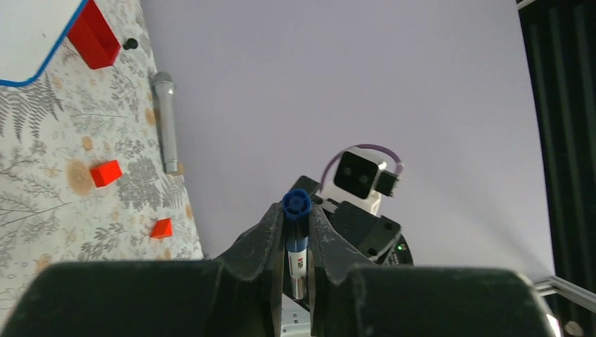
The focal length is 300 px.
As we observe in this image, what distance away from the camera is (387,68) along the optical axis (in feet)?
2.578

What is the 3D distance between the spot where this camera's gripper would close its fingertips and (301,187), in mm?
139

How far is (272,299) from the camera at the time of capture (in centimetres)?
7.9

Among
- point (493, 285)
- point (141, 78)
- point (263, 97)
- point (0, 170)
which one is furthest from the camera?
point (263, 97)

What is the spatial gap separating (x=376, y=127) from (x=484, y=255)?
478 mm

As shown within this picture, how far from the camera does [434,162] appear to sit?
0.812 metres

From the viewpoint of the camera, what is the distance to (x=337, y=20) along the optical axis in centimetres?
76.9

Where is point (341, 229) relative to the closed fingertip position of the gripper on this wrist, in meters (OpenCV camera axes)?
(0.040, 0.033, 0.117)

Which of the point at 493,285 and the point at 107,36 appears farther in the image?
the point at 107,36

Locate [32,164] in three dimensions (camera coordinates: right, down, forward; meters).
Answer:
(-0.276, -0.007, 0.309)

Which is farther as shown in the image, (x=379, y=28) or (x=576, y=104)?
(x=576, y=104)

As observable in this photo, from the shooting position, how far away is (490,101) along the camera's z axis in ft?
2.644

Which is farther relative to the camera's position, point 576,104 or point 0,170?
point 576,104

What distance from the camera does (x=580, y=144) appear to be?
182.5 centimetres

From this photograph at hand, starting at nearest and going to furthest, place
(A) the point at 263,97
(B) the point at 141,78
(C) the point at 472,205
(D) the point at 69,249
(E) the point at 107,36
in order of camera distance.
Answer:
1. (D) the point at 69,249
2. (E) the point at 107,36
3. (B) the point at 141,78
4. (A) the point at 263,97
5. (C) the point at 472,205

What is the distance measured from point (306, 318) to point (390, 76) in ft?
2.015

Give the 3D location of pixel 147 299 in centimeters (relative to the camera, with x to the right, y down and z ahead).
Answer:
(-1.6, 1.3, 3.1)

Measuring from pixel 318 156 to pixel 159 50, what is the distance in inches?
18.82

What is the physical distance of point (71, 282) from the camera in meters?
0.032

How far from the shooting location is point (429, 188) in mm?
818

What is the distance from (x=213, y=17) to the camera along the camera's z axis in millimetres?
752

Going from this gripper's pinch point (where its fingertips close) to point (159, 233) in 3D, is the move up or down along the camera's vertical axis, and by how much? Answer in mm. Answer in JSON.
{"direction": "down", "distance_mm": 90}

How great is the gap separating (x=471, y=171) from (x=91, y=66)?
0.879 metres

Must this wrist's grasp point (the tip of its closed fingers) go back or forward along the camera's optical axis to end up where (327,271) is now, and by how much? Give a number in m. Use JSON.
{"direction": "back", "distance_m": 0.083}

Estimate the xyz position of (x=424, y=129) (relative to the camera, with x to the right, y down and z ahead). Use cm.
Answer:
(33.5, -11.3, 80.4)

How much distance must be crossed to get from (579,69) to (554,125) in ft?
1.128

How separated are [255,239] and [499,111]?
924mm
